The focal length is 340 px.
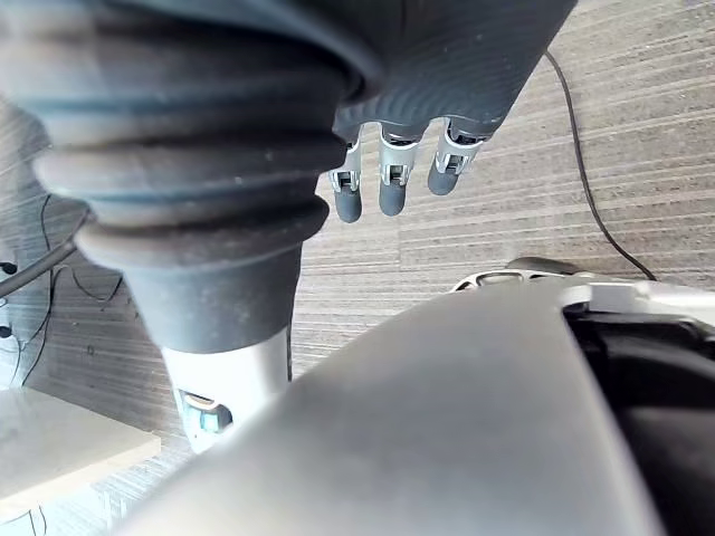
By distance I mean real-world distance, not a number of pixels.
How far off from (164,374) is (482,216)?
1.16 meters

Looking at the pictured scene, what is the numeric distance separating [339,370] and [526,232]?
0.64 metres

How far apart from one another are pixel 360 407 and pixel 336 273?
755 mm

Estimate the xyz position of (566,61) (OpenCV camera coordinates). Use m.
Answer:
(0.370, -0.374, 0.581)

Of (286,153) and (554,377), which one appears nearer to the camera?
(286,153)

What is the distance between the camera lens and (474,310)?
0.11 metres

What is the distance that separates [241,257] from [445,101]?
0.09 metres

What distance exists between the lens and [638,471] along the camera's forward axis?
67 mm

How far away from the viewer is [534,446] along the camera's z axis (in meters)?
0.07

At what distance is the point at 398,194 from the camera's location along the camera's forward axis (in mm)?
212

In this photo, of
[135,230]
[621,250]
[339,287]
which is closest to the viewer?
[135,230]

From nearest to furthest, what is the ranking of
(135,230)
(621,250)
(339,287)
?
(135,230) < (621,250) < (339,287)

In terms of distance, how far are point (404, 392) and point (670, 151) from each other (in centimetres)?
69.5

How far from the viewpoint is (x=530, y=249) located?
61.6 cm

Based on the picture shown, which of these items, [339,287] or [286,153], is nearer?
[286,153]

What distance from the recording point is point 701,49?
1.628 feet

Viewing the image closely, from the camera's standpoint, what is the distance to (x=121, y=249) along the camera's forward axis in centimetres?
4.9

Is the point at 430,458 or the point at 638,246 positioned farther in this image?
the point at 638,246

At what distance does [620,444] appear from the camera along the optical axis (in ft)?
0.24

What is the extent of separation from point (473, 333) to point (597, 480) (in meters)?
0.04

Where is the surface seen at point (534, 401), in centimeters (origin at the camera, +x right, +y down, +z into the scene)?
(4.3, 2.8, 7.9)

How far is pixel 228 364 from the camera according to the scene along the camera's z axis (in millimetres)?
61

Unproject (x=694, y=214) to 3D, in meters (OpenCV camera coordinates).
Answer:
(0.523, -0.099, 0.512)
